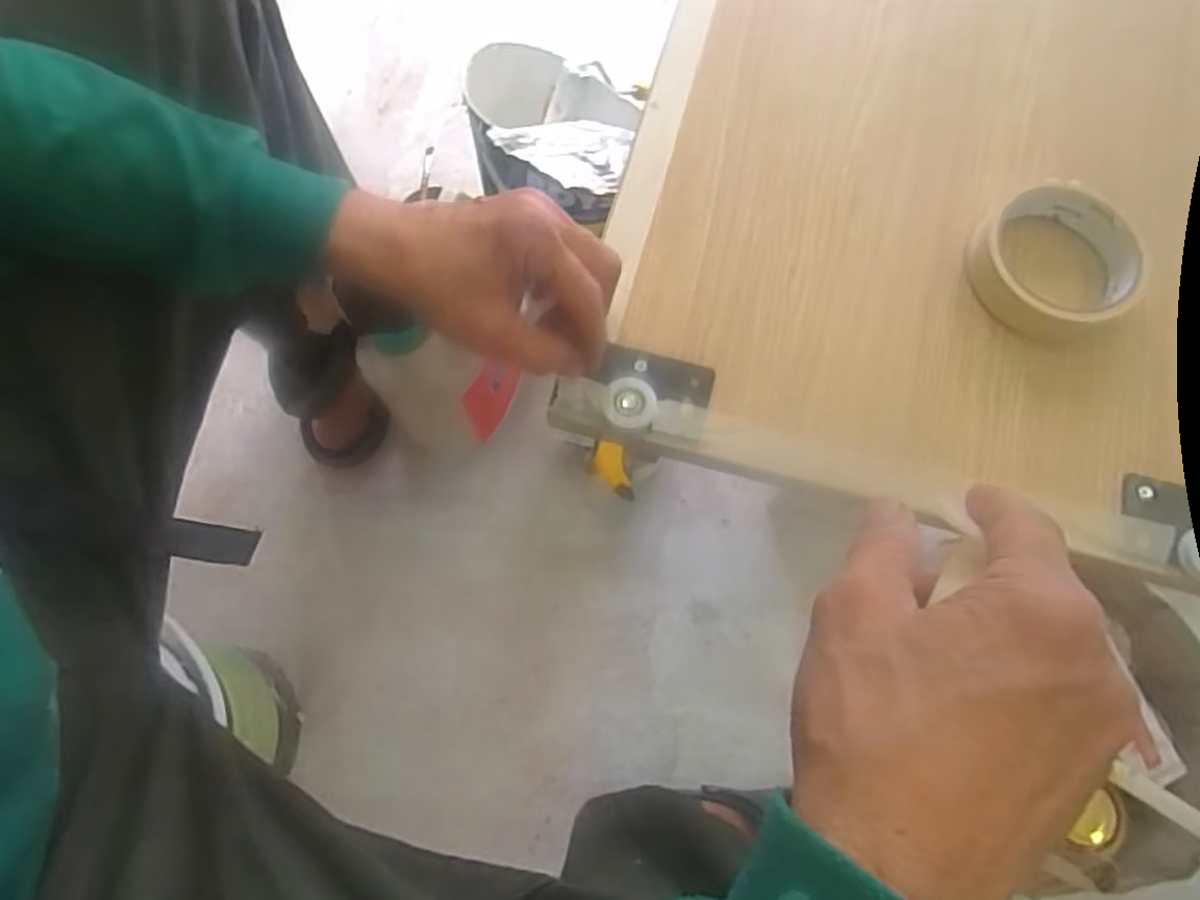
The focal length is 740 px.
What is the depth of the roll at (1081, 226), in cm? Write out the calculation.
Endpoints: (964, 261), (1145, 261)
Physical size ≈ 10.6 cm
Size in the image = 1145 - 964 = 181 px
Depth = focal length · physical size / size in the image = 740 · 10.6 / 181 = 43.3 cm
